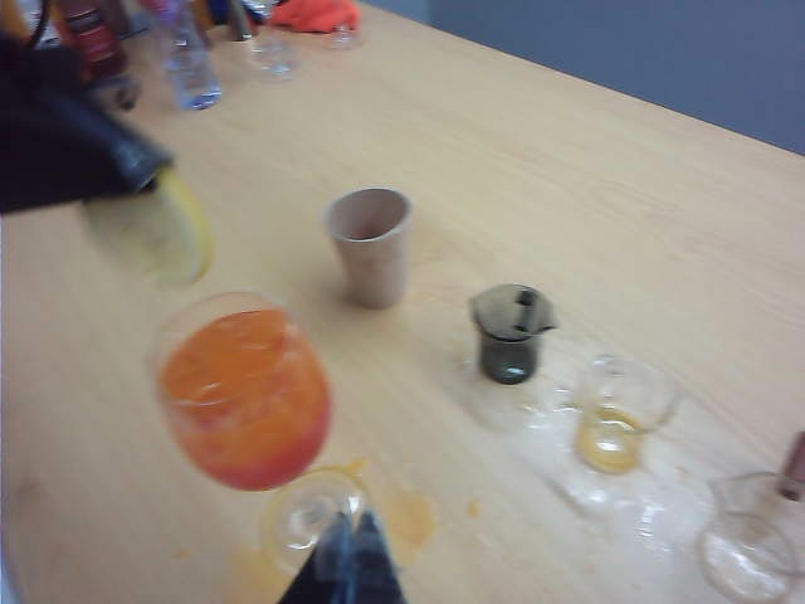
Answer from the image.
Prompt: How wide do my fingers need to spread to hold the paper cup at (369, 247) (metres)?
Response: Somewhere near 0.061 m.

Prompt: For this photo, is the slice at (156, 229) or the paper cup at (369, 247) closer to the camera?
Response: Looks like the slice.

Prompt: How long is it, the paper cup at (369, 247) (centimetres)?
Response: Looks like 10.7 cm.

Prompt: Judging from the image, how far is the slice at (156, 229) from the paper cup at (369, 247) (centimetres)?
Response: Just about 23.8 cm.

